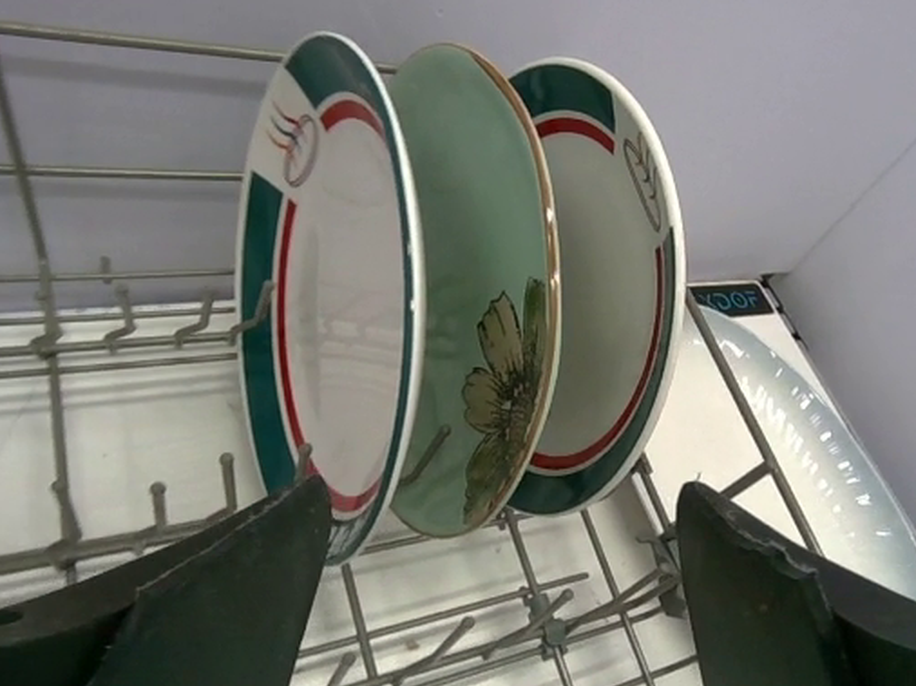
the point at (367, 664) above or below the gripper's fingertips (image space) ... below
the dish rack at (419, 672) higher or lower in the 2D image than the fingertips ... lower
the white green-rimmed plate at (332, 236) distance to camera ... 29.4 cm
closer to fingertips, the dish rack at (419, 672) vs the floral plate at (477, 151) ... the floral plate
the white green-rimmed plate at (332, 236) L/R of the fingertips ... left
